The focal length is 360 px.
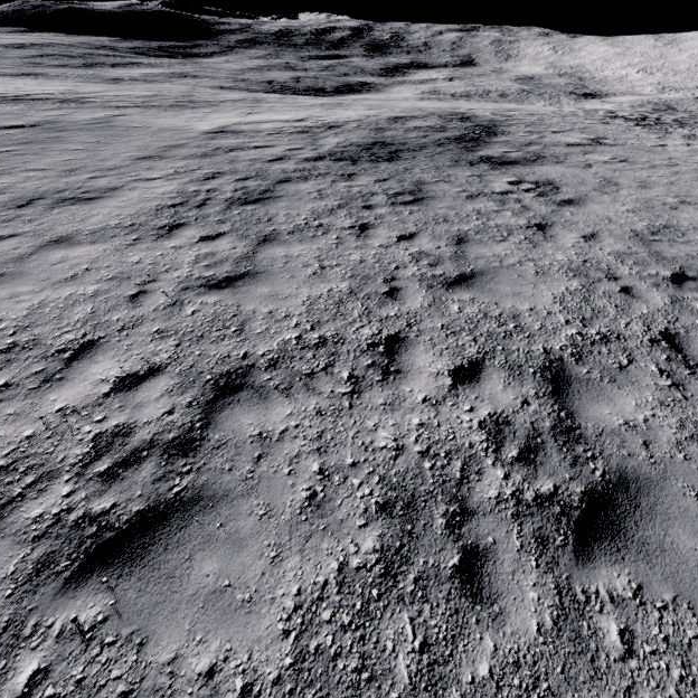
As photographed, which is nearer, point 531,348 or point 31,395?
point 31,395

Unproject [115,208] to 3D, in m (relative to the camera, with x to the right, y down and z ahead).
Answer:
(-5.58, -3.36, 8.51)

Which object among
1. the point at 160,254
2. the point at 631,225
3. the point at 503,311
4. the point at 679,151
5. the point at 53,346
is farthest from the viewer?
the point at 679,151

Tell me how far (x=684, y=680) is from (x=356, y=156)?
14.3 meters

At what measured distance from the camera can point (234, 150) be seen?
43.1 ft

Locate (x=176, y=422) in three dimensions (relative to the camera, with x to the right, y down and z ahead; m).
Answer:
(-1.89, 0.80, 3.88)

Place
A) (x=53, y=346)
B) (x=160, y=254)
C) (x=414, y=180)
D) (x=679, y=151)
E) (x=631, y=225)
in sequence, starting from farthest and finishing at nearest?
(x=679, y=151) → (x=414, y=180) → (x=631, y=225) → (x=160, y=254) → (x=53, y=346)

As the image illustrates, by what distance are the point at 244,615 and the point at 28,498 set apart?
7.50ft

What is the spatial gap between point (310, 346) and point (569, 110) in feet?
126

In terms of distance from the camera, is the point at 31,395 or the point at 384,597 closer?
the point at 384,597

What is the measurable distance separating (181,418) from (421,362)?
2.96 m

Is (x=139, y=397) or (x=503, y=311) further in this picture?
(x=503, y=311)

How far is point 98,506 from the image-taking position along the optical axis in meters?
3.18

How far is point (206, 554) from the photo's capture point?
292 cm

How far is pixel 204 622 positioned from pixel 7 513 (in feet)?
6.79

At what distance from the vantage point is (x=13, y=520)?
10.0 feet

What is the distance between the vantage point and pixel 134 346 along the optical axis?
4.78m

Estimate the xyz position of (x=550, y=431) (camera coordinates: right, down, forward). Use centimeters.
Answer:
(223, 91, 398)

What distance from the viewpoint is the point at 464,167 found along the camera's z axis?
1229cm

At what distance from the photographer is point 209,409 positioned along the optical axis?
4.02 m

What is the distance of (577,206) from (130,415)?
11129 millimetres

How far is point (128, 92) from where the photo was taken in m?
24.6

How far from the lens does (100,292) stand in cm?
574
